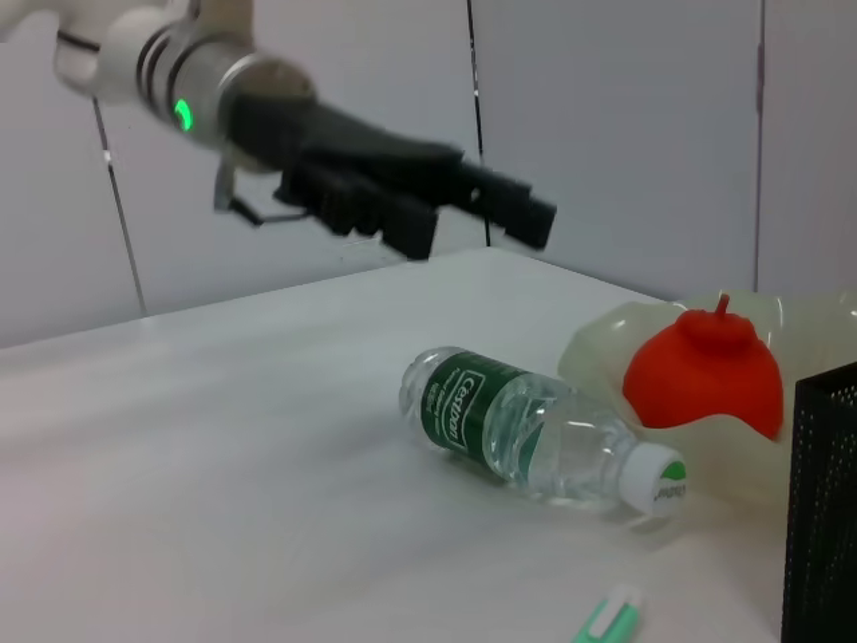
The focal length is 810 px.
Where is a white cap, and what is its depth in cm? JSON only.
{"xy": [652, 481], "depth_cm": 36.3}
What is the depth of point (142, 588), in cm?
38.8
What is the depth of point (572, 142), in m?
0.797
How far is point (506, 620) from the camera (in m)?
0.340
